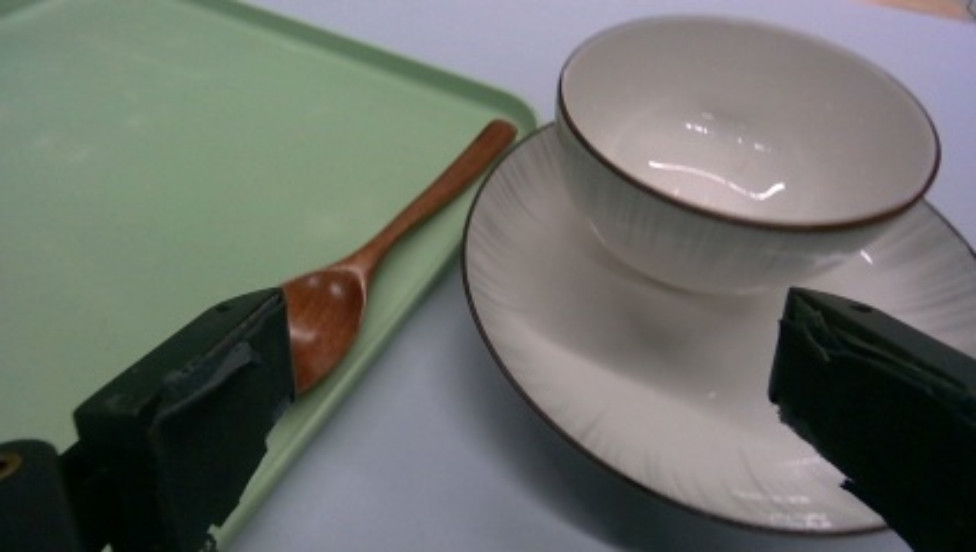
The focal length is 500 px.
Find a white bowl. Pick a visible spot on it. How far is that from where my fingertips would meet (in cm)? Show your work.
Where the fingertips would meet: at (526, 304), depth: about 11.2 cm
White bowl: at (751, 146), depth: about 19.5 cm
Ahead = object depth - fingertip depth = 19.5 - 11.2 = 8.3 cm
Right of the fingertips: about 9.5 cm
Down from the fingertips: about -5.7 cm
Straight-line distance = sqrt(ahead^2 + right^2 + down^2) = sqrt(8.3^2 + 9.5^2 + (-5.7)^2) = 13.8 cm
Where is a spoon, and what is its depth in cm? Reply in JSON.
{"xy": [328, 293], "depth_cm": 18.7}
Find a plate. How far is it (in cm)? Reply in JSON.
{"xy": [636, 359], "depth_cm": 17.9}
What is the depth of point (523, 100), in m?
0.26
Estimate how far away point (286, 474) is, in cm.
16.4
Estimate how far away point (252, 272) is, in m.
0.21
